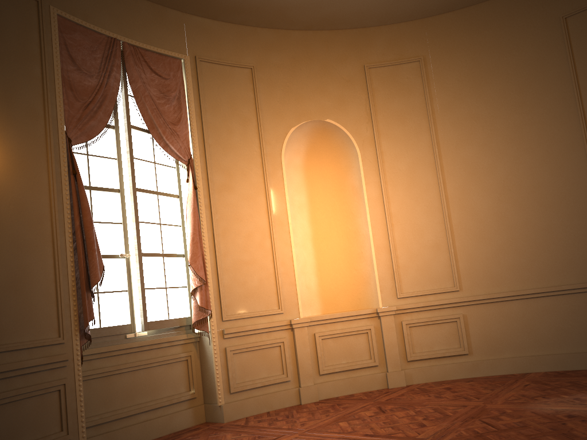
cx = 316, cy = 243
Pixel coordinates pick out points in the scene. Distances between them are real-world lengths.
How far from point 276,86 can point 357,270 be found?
2.35 meters

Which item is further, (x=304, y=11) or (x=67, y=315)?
(x=304, y=11)

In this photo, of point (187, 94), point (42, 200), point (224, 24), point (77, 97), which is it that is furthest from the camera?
point (224, 24)

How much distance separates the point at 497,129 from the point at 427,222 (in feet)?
4.32

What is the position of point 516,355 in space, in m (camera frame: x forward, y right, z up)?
(5.57, 2.19, -1.23)

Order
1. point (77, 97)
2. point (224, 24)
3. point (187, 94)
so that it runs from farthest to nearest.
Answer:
point (224, 24) → point (187, 94) → point (77, 97)

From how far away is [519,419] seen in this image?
3.75 m

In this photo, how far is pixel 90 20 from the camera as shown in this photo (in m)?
4.60

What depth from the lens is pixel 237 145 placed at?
18.1 ft

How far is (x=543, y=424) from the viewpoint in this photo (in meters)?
3.53

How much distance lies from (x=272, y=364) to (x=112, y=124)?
2.86m

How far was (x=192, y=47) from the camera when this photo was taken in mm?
5418

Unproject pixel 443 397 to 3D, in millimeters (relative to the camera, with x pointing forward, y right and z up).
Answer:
(4792, 1192, -1456)

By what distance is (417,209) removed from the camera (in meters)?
5.92

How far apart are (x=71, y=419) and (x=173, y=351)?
125 cm

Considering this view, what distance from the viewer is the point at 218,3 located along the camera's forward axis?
17.5 ft

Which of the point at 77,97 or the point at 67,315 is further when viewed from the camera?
the point at 77,97

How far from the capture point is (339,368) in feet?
18.2

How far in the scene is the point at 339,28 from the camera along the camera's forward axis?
6145mm

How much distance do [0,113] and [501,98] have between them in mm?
4939

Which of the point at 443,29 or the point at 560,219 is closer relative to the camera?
the point at 560,219

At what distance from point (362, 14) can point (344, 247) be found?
2.73m

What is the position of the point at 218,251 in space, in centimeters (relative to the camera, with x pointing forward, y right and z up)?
(518, -100, -8)
